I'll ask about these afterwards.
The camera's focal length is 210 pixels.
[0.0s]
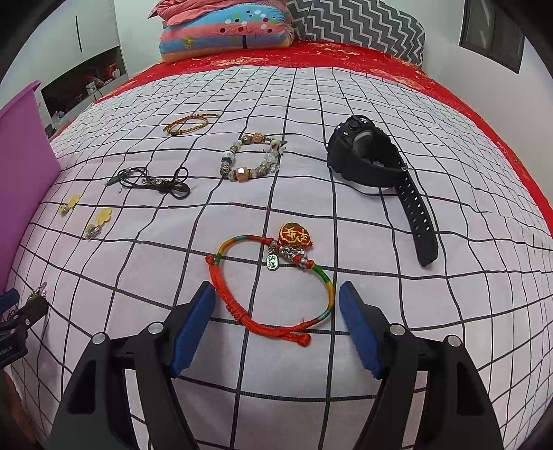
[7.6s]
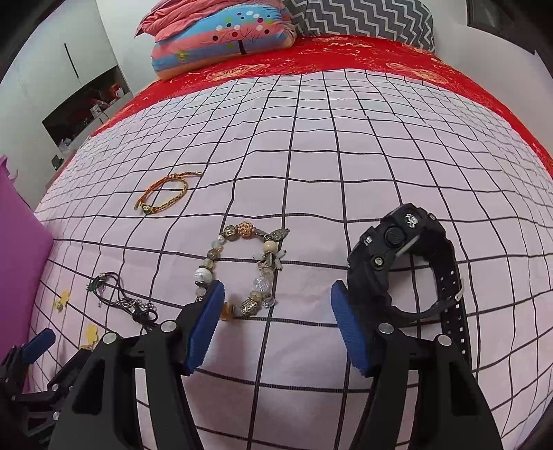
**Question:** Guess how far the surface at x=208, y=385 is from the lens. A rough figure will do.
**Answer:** 4 in

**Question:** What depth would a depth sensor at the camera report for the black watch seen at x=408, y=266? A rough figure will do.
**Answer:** 5 in

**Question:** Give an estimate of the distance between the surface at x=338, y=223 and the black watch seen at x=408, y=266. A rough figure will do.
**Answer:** 2 in

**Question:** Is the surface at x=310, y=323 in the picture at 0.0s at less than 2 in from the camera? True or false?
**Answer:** false

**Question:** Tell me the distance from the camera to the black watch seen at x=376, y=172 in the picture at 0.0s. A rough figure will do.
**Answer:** 6 in

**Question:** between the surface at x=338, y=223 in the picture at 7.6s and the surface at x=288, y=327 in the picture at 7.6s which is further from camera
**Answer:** the surface at x=338, y=223 in the picture at 7.6s

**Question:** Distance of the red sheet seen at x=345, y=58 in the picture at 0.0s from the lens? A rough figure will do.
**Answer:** 25 in

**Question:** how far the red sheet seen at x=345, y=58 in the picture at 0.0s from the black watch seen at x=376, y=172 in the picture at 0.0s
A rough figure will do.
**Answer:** 35 in

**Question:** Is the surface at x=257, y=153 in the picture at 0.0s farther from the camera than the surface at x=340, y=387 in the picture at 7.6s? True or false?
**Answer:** true

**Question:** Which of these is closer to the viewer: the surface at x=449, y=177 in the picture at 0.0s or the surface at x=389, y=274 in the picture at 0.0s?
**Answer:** the surface at x=389, y=274 in the picture at 0.0s

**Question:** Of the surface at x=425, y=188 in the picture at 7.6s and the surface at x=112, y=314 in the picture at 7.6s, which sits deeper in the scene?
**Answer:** the surface at x=425, y=188 in the picture at 7.6s

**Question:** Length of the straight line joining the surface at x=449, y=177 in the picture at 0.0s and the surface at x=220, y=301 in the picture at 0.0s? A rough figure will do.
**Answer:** 10 in

